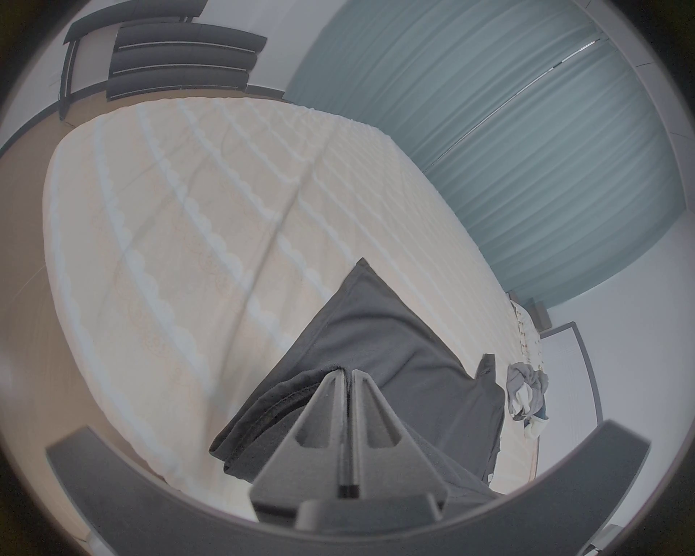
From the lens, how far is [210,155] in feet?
0.648

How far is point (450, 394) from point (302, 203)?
40.2 centimetres

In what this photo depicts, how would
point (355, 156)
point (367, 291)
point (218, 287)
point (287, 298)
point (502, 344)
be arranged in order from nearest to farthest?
1. point (218, 287)
2. point (287, 298)
3. point (367, 291)
4. point (355, 156)
5. point (502, 344)

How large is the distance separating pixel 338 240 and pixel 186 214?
19.7 centimetres

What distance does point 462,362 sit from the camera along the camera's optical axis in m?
0.349

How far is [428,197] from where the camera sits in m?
0.772

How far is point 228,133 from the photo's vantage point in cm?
23.2

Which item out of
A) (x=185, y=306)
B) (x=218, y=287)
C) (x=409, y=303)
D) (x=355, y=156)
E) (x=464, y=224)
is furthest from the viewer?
(x=464, y=224)

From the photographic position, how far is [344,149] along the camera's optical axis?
464 mm

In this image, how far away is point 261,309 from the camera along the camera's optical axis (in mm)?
168

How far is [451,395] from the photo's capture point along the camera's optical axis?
0.274m

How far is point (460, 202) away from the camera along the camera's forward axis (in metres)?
1.264

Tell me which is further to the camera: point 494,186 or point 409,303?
point 494,186

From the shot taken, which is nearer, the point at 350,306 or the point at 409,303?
the point at 350,306

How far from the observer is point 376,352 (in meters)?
0.221

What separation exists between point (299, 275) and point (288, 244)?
0.043m

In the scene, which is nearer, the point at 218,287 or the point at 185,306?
the point at 185,306

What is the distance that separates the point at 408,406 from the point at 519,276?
71.62 inches

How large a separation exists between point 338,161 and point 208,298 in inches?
16.13

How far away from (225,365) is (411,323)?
251 millimetres

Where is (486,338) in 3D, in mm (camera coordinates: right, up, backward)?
(449, -195, -503)

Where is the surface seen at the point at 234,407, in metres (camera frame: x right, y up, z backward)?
(-0.089, -0.103, -0.118)

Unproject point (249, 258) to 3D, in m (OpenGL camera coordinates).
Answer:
(-0.100, 0.020, -0.181)
